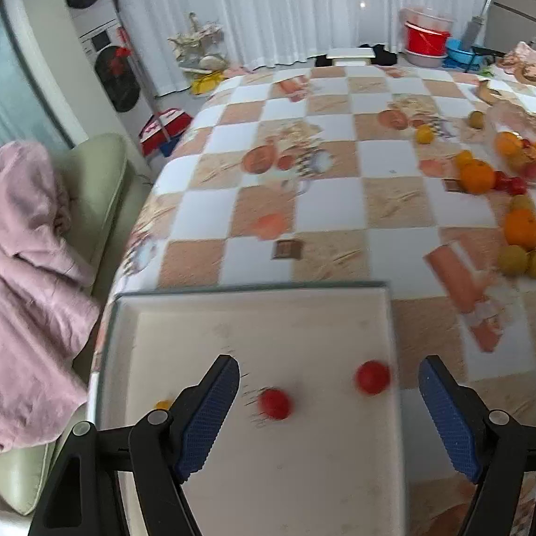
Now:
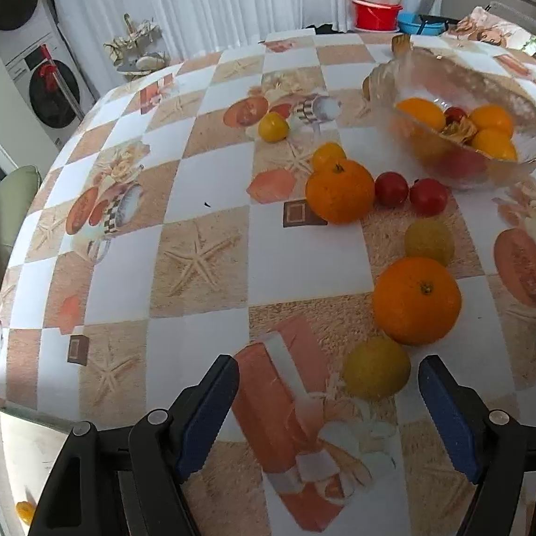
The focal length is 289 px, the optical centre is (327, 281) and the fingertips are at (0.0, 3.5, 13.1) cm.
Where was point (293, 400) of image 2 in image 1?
[470, 273]
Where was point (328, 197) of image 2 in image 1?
[475, 178]
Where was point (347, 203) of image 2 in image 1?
[483, 183]
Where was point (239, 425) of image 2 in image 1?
[442, 286]
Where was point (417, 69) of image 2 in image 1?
[504, 112]
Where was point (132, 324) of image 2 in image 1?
[349, 231]
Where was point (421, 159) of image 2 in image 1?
[511, 166]
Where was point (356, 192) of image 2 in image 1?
[488, 179]
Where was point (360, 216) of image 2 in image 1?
[485, 191]
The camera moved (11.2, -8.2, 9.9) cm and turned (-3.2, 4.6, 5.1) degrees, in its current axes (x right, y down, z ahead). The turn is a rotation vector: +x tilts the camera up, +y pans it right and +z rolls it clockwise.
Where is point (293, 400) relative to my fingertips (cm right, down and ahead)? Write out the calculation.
Match in image 1: (470, 273)
Lens distortion: large, but it mostly cancels out here
With the camera's turn undone = (470, 273) rotated by (3.2, -4.6, -5.1) degrees = (441, 246)
Parallax in y = 246 - 400 = -154 px
Pixels from centre = 246 - 281 = -35 px
Depth = (focal length × move down - pixels from centre × move ahead) / parallax = (289 × (-8.2) - (-35) × 9.9) / (-154) = (-2369.8 - (-346.5)) / (-154) = -2023.3 / (-154) = 13.1 cm
Right of the camera ≈ -1.7 cm
Down from the camera ≈ 5.7 cm
Offset = (right, down, depth) - fingertips = (-1.7, 5.7, 13.1) - (0.0, 3.5, 13.1) = (-1.7, 2.2, 0.0) cm
Would the fingertips close on that exact spot? no
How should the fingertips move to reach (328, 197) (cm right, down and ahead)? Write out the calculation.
Match in image 1: (475, 178)
Lens distortion: too large to triangulate
Estimated depth ≈ 14.1 cm
Right of the camera ≈ 0.0 cm
Down from the camera ≈ -4.3 cm
Offset = (right, down, depth) - fingertips = (0.0, -4.3, 14.1) - (0.0, 3.5, 13.1) = (0.0, -7.8, 1.0) cm
Would the fingertips close on that exact spot? no
